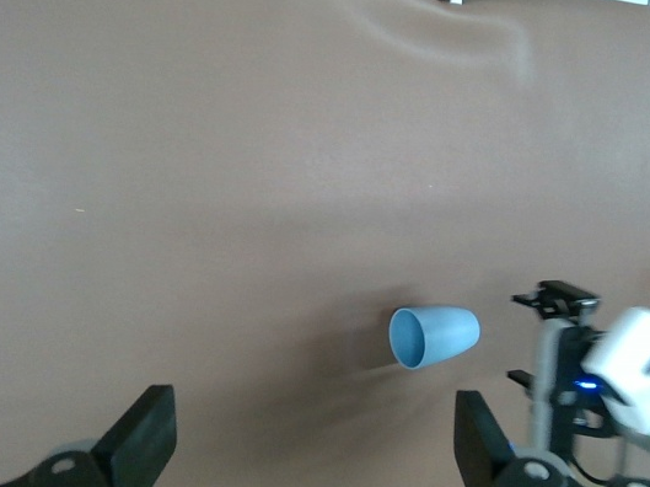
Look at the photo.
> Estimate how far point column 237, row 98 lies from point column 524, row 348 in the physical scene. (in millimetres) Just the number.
564
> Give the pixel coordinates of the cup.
column 434, row 336
